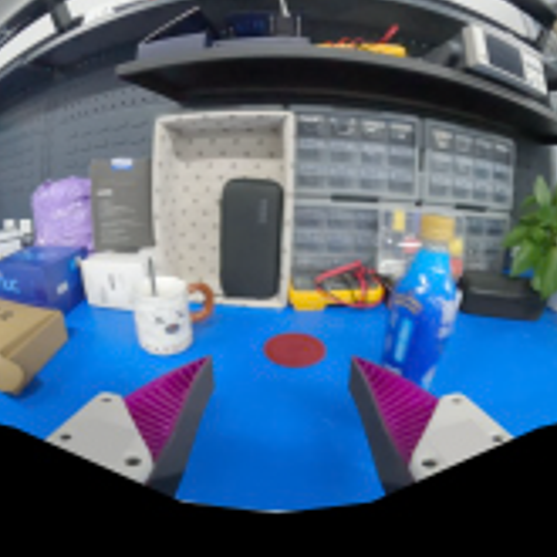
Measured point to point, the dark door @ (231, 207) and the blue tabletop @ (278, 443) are 37.5 cm apart.
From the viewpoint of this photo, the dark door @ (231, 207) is 48.9 cm away.
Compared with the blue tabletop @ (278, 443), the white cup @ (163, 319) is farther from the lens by 10.4 cm.
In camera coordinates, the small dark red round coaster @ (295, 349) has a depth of 41.9 cm.
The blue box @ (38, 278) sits 38.5 cm from the camera.
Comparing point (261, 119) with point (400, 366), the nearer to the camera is point (400, 366).
